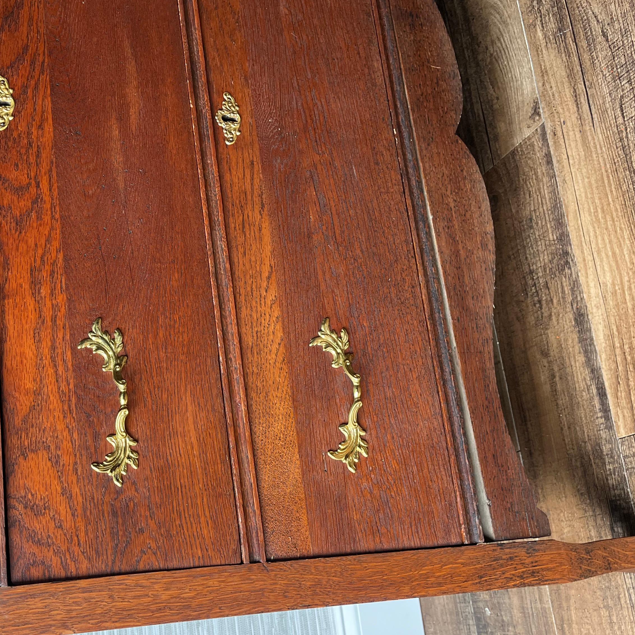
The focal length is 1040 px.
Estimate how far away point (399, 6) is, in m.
1.068
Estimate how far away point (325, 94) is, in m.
1.018
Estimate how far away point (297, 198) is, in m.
0.978
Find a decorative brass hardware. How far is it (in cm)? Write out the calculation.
Location: (121, 436)
Edges: (98, 316), (123, 482)
Apparent size = sqrt((123 - 98)**2 + (482 - 316)**2) = 168 px
Actual size ~ 14.1 cm
Distance from the camera = focal length * actual size / apparent size = 1040 * 14.1 / 168 = 87.3 cm
